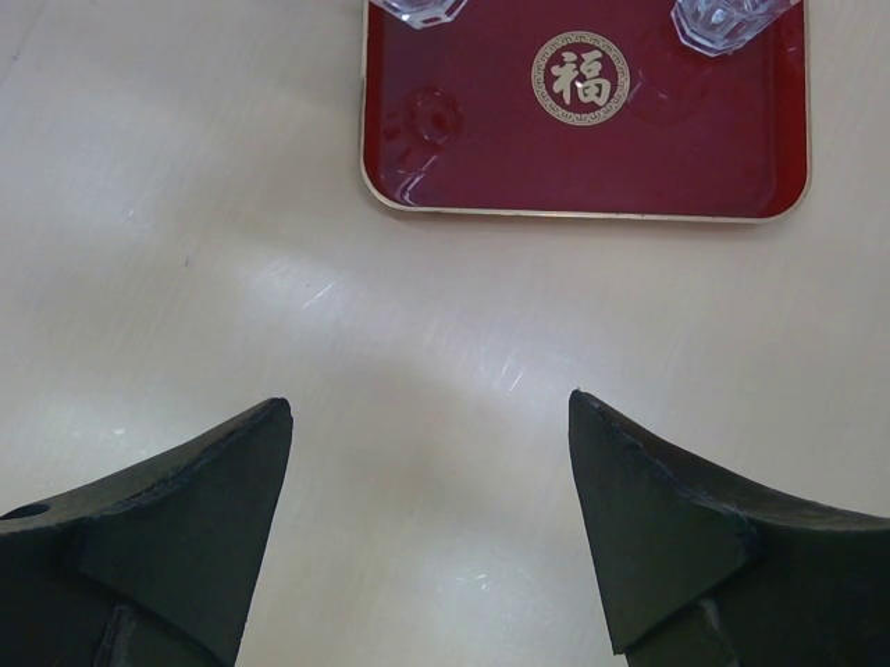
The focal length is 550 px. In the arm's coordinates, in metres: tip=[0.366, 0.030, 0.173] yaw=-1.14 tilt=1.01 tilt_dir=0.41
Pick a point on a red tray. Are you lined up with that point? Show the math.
Red tray: pixel (672, 132)
Where the gripper would land if lowered vertically: (432, 410)
Offset right in the image ≈ 0.133 m
Offset up in the image ≈ 0.151 m
Image right, in the arm's axes = (cos(yaw), sin(yaw)) = (cos(-1.14), sin(-1.14)) = (0.418, -0.909)
Image up, in the arm's axes = (-sin(yaw), cos(yaw)) = (0.909, 0.418)
Move = offset right · image right + offset up · image up = 0.133 · (0.418, -0.909) + 0.151 · (0.909, 0.418) = (0.193, -0.058) m
Goal = tip + move = (0.366, 0.030) + (0.193, -0.058) = (0.559, -0.028) m
Length of the move = √(0.193² + (-0.058)²) = 0.202 m
Lined up (within 0.02 m)? 0.202 ≥ 0.02, so no
